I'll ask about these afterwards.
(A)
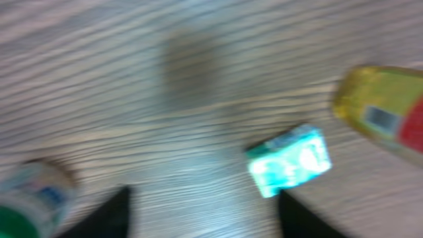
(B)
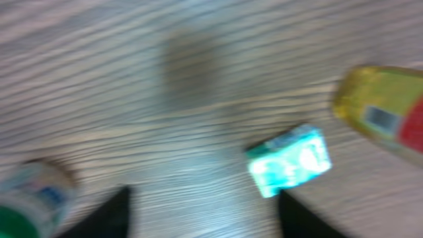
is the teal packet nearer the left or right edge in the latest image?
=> right
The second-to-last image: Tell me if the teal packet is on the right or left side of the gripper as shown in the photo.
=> right
